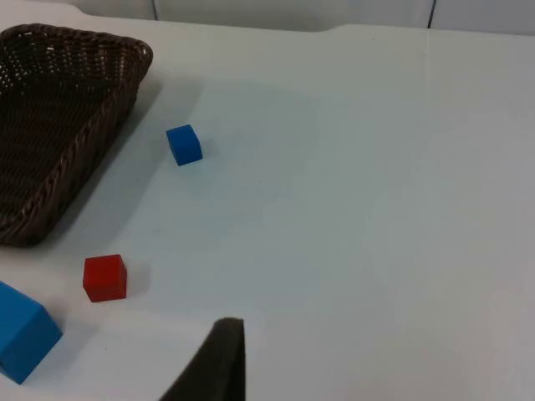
What does the red block seen at (106,277) measure across in cm? Answer: Around 3.5 cm
What does the small blue block seen at (184,144) measure across in cm? Answer: Around 3.0 cm
Next, the distance between the basket seen at (76,142) and the red block seen at (106,277). Give it in cm. Answer: Around 14.6 cm
Depth comparison between the large blue block seen at (24,332) and the small blue block seen at (184,144): which is farther? Answer: The small blue block
